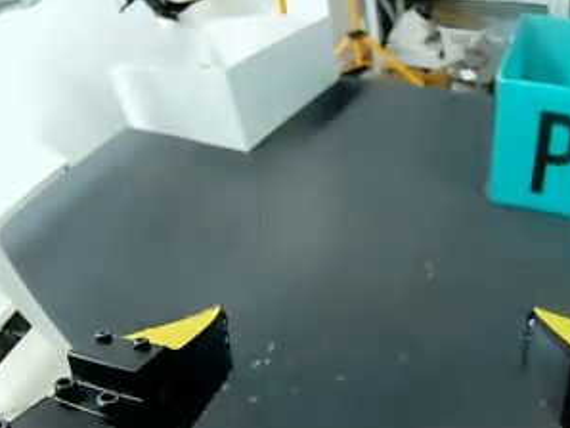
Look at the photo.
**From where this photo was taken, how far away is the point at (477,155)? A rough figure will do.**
49 centimeters

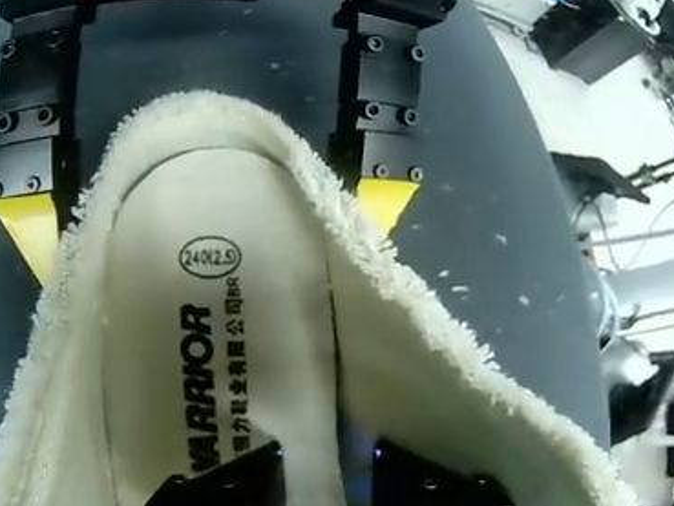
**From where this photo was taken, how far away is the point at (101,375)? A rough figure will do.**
9 centimeters

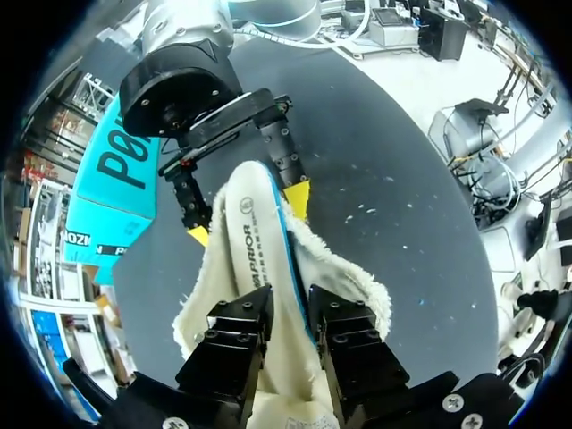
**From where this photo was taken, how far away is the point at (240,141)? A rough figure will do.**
22 centimeters

